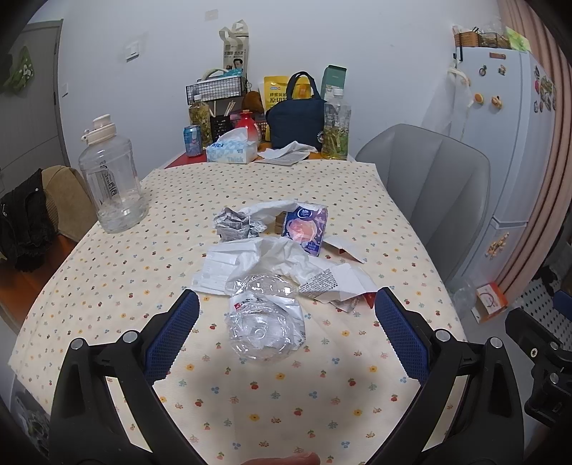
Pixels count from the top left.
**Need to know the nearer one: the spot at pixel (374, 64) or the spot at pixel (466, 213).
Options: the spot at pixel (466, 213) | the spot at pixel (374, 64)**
the spot at pixel (466, 213)

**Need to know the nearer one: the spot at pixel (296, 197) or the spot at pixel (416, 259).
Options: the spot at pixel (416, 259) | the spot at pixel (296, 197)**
the spot at pixel (416, 259)

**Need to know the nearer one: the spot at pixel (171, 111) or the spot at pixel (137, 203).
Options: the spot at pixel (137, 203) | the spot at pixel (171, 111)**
the spot at pixel (137, 203)

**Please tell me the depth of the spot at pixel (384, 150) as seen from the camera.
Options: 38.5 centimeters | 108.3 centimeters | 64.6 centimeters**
64.6 centimeters

